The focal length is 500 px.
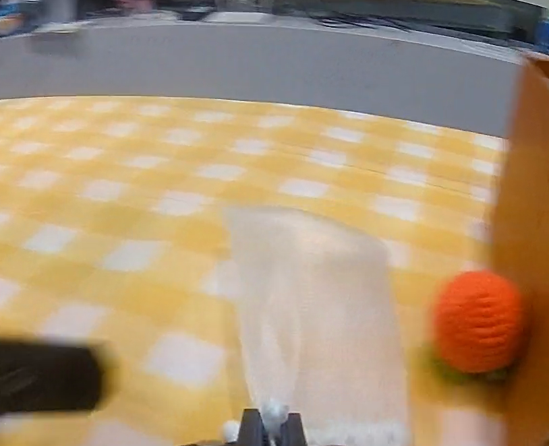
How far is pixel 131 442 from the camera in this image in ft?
0.53

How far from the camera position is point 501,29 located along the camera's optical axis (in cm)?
154.7

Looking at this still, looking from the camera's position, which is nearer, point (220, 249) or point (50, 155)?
point (220, 249)

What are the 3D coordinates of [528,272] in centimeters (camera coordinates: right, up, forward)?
(10.5, -1.7, 18.9)

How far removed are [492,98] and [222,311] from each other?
145.8 centimetres

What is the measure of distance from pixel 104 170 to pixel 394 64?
1.31 m

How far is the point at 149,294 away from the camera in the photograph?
0.23 metres

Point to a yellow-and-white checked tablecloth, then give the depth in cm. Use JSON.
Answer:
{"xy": [66, 202], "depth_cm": 31.2}

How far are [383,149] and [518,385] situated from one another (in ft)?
0.81

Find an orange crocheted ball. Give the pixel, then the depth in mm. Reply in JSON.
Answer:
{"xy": [479, 331], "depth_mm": 170}

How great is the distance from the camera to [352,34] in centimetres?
147.3

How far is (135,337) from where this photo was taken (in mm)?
207

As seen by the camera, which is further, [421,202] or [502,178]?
[421,202]

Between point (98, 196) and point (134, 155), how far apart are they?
0.210ft

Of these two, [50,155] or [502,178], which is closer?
[502,178]

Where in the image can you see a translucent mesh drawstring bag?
(315, 323)

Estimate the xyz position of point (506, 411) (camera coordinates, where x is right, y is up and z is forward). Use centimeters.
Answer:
(9.1, -7.0, 17.1)

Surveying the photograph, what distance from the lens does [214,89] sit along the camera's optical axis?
1691mm

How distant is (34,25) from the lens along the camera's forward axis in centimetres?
181.5

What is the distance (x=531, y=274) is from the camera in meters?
0.18
